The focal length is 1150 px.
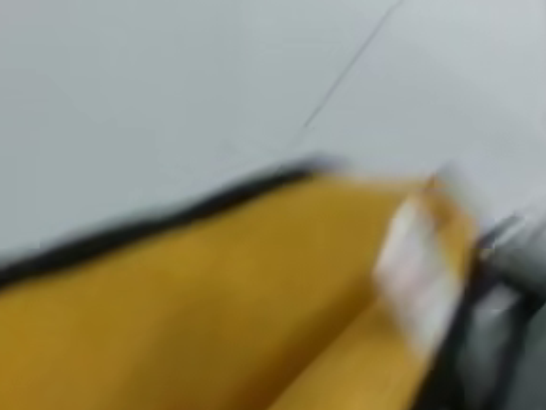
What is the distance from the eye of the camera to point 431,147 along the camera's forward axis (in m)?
0.960

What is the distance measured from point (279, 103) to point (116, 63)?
0.163m

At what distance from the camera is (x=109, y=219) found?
65.8cm

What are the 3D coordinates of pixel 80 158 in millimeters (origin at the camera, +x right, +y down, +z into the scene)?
(-106, -26, 630)

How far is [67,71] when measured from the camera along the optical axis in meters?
0.609

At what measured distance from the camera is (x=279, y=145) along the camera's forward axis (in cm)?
78.6

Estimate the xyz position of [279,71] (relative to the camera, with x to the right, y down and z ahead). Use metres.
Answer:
(0.004, -0.088, 0.767)

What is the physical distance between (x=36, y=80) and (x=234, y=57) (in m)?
0.168

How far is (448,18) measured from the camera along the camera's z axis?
93.9 centimetres

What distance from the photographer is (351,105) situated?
2.783 ft

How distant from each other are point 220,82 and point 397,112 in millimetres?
224

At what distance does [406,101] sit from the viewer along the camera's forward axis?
91.1 centimetres

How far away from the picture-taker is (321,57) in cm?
80.4

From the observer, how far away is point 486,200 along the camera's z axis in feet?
3.461

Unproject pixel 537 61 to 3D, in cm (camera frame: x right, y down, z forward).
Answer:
(23.7, -12.9, 108.6)
